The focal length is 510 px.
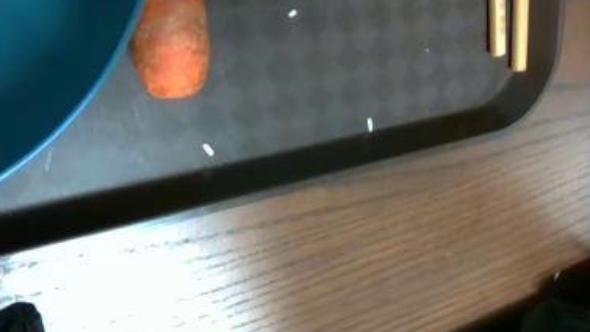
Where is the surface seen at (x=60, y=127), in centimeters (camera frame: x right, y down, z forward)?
(-6.8, -1.1, 14.4)

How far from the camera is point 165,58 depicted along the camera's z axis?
0.576ft

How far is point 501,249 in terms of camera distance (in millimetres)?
324

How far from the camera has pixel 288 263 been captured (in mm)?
258

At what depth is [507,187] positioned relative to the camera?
1.024ft

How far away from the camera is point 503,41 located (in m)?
0.271

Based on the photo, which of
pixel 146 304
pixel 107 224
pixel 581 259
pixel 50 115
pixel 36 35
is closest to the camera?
pixel 50 115

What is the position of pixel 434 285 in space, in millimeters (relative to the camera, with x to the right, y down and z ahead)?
(83, 71, 307)

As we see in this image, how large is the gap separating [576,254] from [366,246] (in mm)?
179

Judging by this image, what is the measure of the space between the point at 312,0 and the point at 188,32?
70mm

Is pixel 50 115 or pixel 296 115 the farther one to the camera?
pixel 296 115

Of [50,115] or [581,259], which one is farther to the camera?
[581,259]

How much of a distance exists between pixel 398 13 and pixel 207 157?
0.373ft

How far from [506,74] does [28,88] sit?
0.777 ft

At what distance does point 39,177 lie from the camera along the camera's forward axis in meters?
0.193

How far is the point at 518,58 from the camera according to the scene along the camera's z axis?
0.909ft

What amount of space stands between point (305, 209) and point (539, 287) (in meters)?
0.197

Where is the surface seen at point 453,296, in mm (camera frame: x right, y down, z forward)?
(97, 80, 316)

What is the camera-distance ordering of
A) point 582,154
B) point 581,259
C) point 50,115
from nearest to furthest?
point 50,115, point 582,154, point 581,259

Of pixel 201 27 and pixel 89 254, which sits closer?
pixel 201 27

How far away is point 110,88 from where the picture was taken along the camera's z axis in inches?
7.67

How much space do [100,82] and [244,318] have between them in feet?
0.502

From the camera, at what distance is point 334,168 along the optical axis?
0.242m
